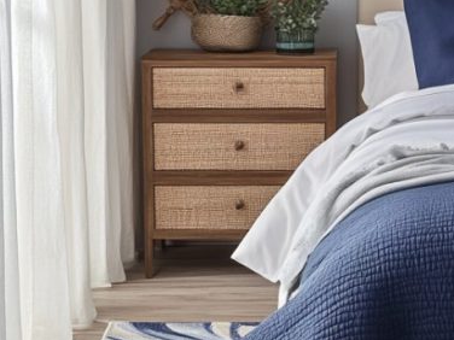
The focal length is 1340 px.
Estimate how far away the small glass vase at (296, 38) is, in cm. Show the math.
Edges: (275, 40), (316, 39)
Physical size ≈ 13.8 cm
Apparent size = √((316 − 275)² + (40 − 39)²) = 41 px
Depth = focal length × physical size ÷ apparent size = 1340 × 13.8 ÷ 41 = 451.0 cm
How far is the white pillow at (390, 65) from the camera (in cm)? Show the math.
Edges: (377, 14), (392, 97)
Physical size ≈ 28.9 cm
Apparent size = √((392 − 377)² + (97 − 14)²) = 84 px
Depth = focal length × physical size ÷ apparent size = 1340 × 28.9 ÷ 84 = 461.0 cm
